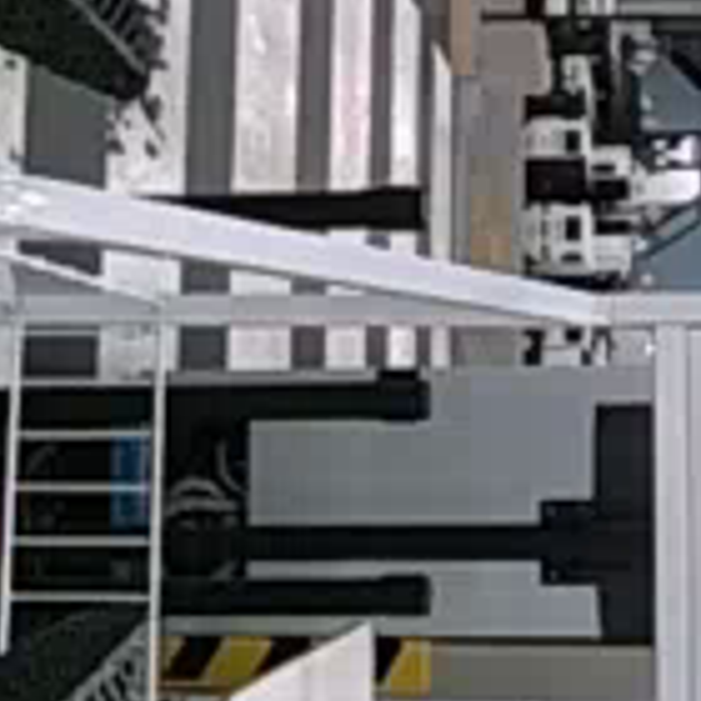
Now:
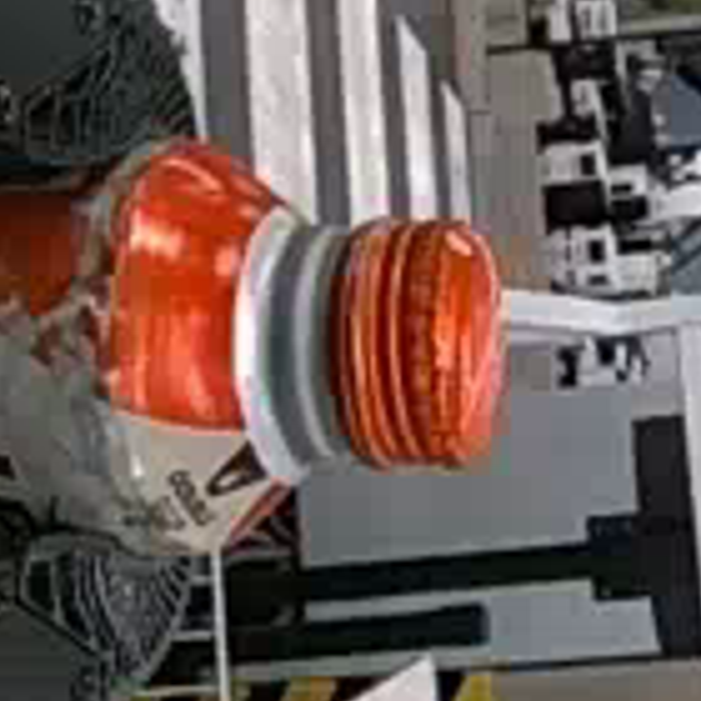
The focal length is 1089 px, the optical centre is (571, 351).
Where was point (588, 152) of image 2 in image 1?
[573, 129]
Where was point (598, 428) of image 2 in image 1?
[559, 410]
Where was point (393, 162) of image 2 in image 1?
[376, 121]
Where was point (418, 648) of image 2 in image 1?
[358, 614]
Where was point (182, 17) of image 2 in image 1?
out of view
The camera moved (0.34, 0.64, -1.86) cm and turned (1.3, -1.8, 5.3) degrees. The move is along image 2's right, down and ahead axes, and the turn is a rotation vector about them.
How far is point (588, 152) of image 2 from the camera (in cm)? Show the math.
Same point in image 1: (573, 129)
Lens distortion: small
With the camera's turn undone = (573, 129) rotated by (-1.3, 1.8, -5.3) degrees = (588, 154)
Disparity in y = 154 - 152 = 2 px, too small to triangulate
Depth by eye ≈ 789.6 cm
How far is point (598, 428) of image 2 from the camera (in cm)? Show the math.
Same point in image 1: (559, 410)
Lens distortion: small
With the camera's turn undone = (559, 410) rotated by (-1.3, 1.8, -5.3) degrees = (600, 434)
Disparity in y = 434 - 428 = 6 px, too small to triangulate
Depth by eye ≈ 215.5 cm
